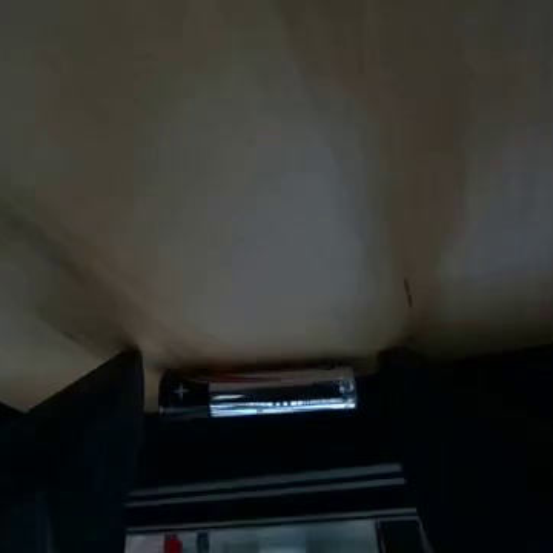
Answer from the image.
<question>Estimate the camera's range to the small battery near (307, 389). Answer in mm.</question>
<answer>About 116 mm.</answer>
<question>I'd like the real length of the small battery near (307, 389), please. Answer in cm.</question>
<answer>About 4.6 cm.</answer>
